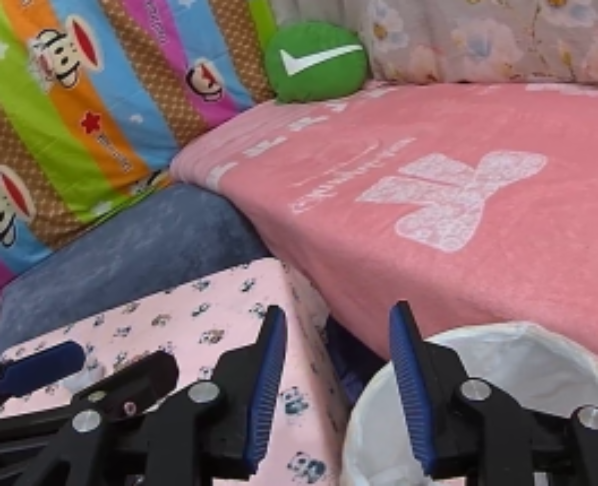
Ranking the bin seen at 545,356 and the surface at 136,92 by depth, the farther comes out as the surface at 136,92.
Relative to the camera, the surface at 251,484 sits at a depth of thirty-one centimetres.
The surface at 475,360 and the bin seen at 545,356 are seven centimetres apart.
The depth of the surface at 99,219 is one hundred eight centimetres.
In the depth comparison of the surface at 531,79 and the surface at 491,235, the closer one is the surface at 491,235.
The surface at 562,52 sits sixty-six centimetres from the camera.
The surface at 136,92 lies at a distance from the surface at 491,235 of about one hundred one centimetres.
